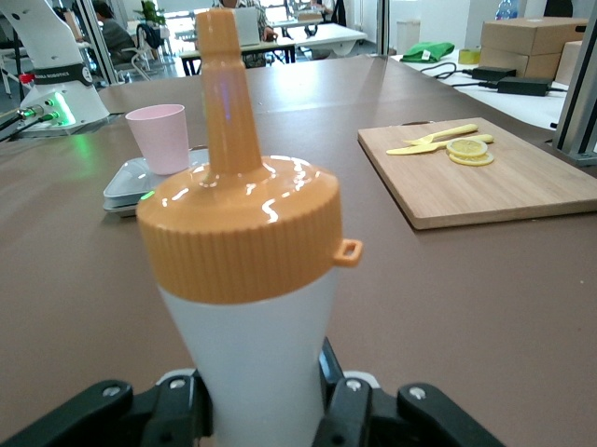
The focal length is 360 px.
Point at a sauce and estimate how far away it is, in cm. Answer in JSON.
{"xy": [242, 280], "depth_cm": 7.9}
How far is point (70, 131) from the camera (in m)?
0.912
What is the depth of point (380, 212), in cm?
44.7
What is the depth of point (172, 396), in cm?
10.8
